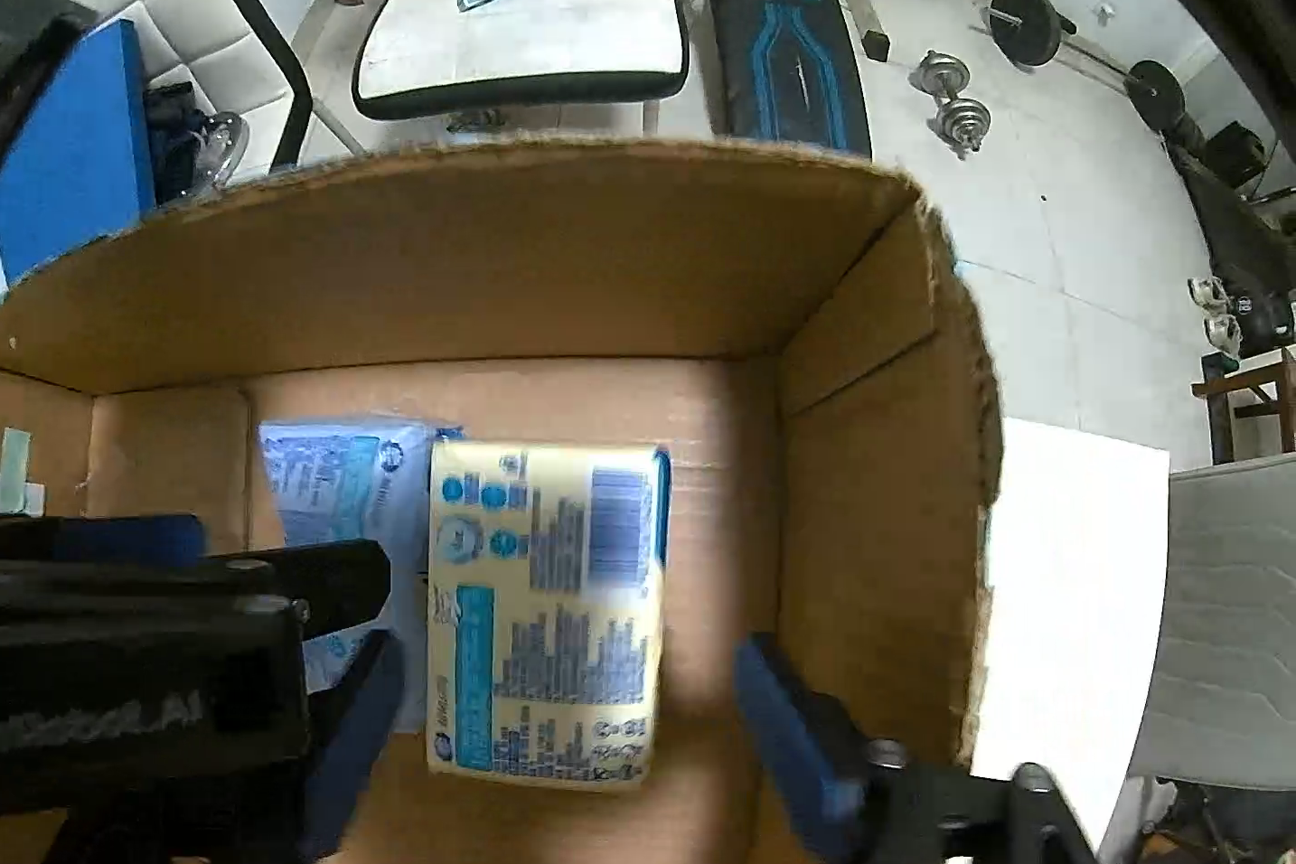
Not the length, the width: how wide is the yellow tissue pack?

2.5 inches

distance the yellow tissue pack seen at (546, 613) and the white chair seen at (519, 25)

29.7 inches

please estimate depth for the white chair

21.3 inches

